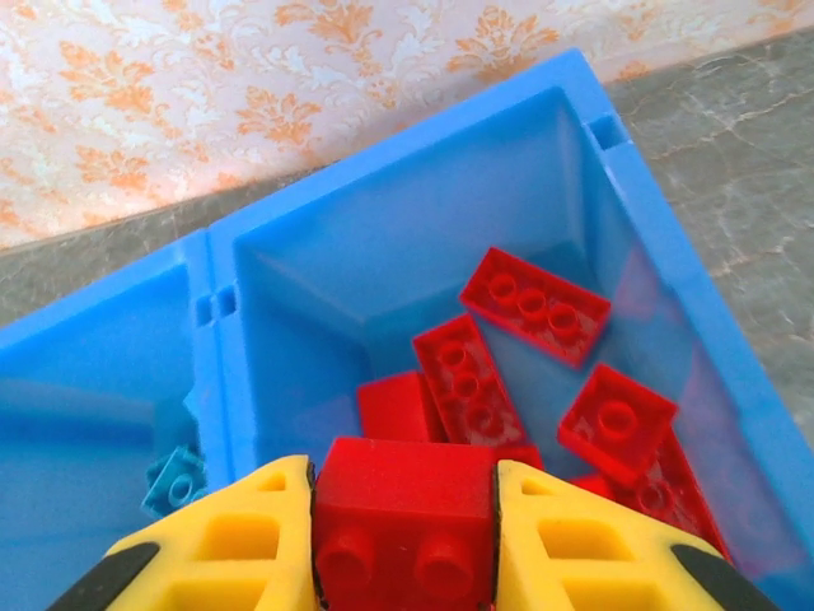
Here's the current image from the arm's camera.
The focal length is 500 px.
<question>Could you tell me the width of the red lego at (529, 302)? (Unit: millimeters) Roughly is fine.</question>
<answer>33</answer>
<question>Which one is closer to the lens, the red lego at (529, 302) or the blue bin at (247, 331), in this image?</question>
<answer>blue bin</answer>
<question>The red lego at (529, 302) — how long is it? (Unit: millimeters) Roughly is fine.</question>
<answer>64</answer>
